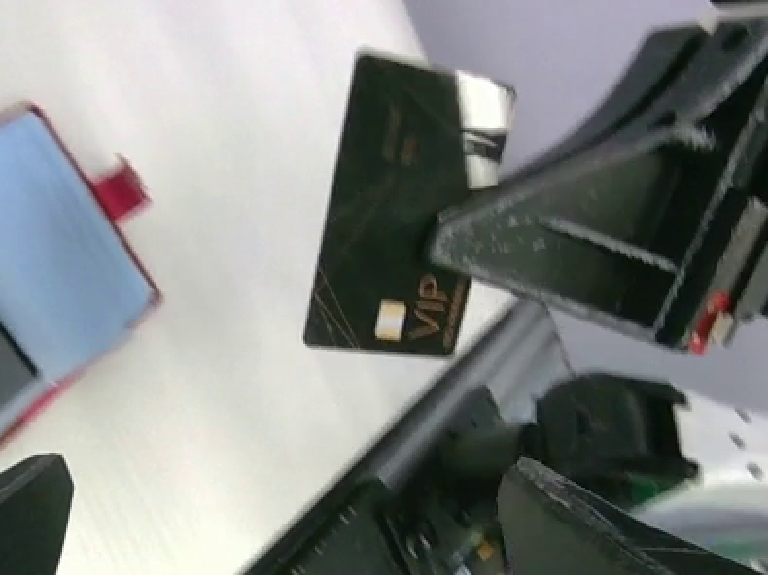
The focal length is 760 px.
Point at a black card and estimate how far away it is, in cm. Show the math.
Location: (426, 127)
Endpoints: (381, 351), (437, 69)
Span in the image = sqrt((437 - 381)^2 + (351 - 69)^2) = 288 px
Actual span: about 8.3 cm
Distance = focal length * actual span / span in the image = 760 * 8.3 / 288 = 21.9 cm
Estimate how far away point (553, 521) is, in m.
0.12
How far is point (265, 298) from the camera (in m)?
0.43
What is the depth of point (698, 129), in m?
0.23
